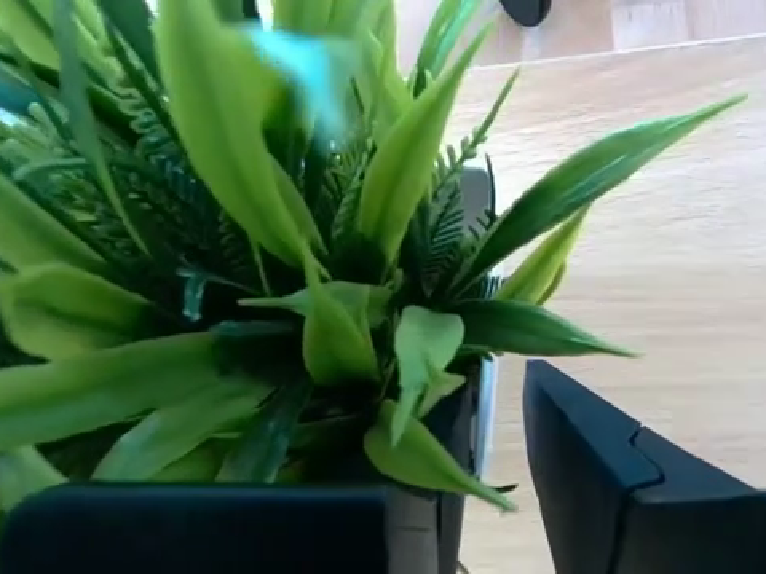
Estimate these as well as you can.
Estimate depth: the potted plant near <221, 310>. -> 3.5 in
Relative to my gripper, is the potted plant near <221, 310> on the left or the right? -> left
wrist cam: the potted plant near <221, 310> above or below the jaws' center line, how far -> 0.9 in up
